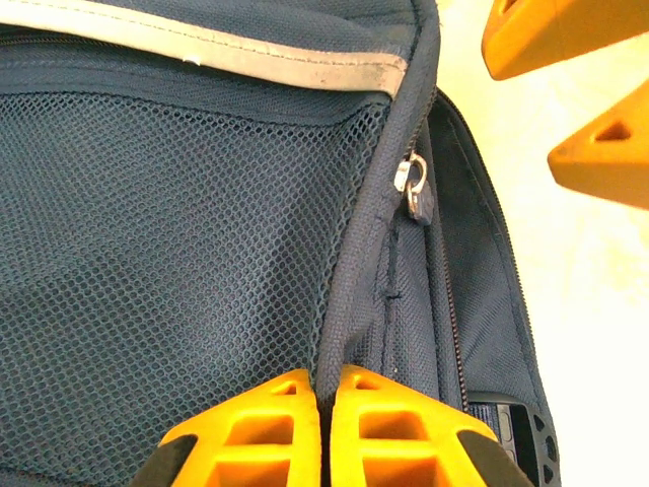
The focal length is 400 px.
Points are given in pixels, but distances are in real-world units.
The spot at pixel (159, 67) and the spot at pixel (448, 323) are 12.6cm apart.
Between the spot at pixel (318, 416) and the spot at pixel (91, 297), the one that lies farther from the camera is the spot at pixel (91, 297).
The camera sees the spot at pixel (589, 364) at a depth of 17.8cm.
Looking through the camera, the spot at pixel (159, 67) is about 13.1cm away.
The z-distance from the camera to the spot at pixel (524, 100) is 24.4cm.
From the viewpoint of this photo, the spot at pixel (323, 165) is 11.6cm away.
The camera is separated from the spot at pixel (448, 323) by 12.4cm.
